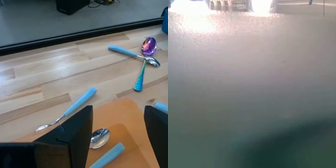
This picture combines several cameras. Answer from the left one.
Moving straight along its axis, the tool tip reaches the level of the silver spoon at (100,138) after 4.7 inches.
The side-to-side move that centers the gripper on the silver spoon at (100,138) is 0.8 inches left.
